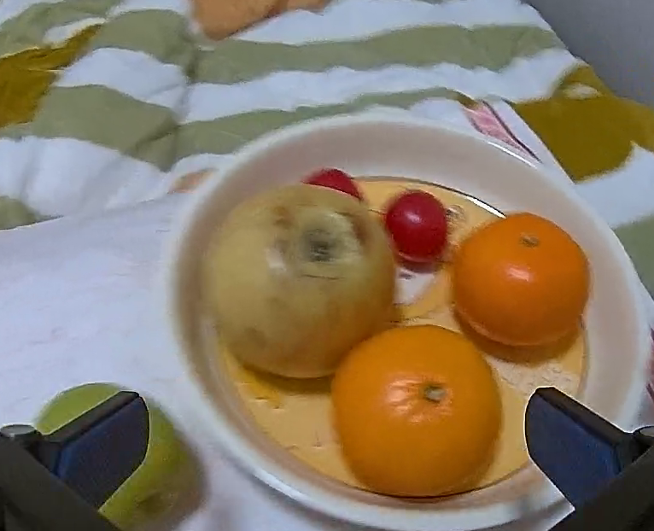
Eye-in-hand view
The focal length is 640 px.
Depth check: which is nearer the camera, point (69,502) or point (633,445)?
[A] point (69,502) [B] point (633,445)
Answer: [A] point (69,502)
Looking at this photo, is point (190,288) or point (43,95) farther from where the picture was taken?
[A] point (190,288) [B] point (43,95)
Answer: [B] point (43,95)
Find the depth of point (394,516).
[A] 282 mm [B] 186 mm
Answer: [B] 186 mm
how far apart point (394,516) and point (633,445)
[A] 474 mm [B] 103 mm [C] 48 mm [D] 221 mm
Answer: [B] 103 mm
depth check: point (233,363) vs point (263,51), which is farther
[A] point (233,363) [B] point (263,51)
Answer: [B] point (263,51)
